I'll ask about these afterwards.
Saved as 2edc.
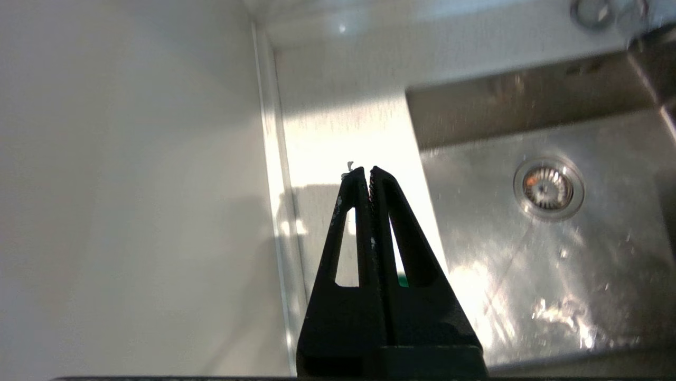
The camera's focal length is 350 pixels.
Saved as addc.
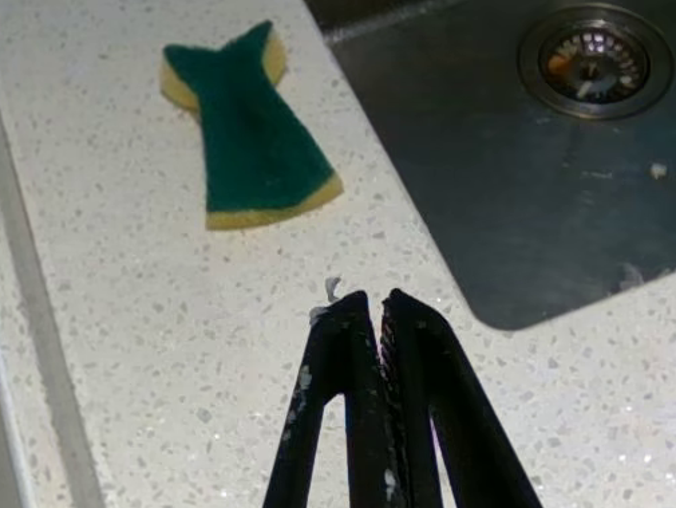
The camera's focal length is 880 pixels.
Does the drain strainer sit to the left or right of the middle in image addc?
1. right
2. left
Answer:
1
